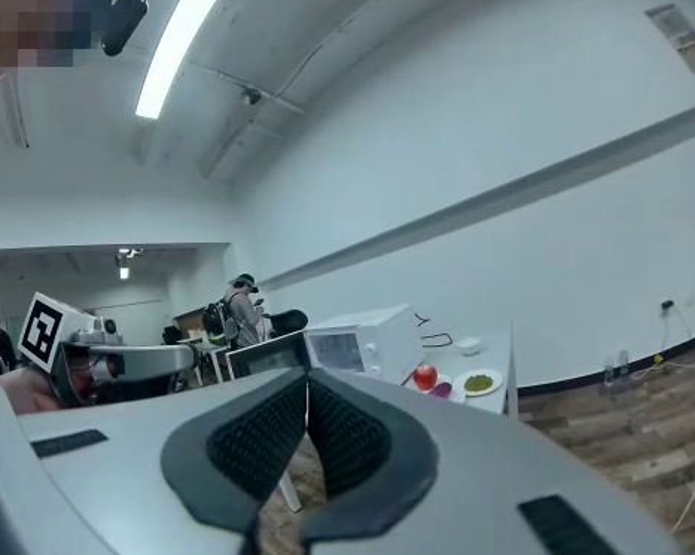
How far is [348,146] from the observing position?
183.4 centimetres

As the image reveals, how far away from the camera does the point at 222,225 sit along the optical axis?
9.208 ft

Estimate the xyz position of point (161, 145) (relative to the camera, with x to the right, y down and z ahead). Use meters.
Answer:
(-2.236, -1.616, 1.908)

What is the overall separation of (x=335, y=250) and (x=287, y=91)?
1.700m

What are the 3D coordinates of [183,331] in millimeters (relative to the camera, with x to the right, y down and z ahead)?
(-4335, 1536, 5051)

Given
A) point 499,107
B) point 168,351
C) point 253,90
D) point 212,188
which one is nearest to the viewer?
point 168,351

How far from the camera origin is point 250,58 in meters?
1.355

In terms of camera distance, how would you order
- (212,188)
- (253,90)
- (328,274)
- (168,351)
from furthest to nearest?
(212,188) > (328,274) > (253,90) > (168,351)

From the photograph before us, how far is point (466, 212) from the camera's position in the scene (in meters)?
1.532

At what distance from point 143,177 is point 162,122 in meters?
0.799

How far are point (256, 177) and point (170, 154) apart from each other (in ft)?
4.072

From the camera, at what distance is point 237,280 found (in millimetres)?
2292

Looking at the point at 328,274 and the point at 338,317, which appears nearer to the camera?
the point at 338,317

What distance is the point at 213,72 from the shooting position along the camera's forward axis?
124.3 cm

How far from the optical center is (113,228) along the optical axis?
1.690 m

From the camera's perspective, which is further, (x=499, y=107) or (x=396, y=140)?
(x=396, y=140)

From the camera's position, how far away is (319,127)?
198.4 cm

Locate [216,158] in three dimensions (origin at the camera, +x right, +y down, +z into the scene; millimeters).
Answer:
(-1706, -1581, 2425)

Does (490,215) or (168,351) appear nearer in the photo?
(168,351)

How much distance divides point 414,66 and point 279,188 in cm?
185.9

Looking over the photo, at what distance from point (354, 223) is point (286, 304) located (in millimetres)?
1473

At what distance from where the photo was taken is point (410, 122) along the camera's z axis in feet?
4.916

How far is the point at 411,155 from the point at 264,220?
191.7 cm
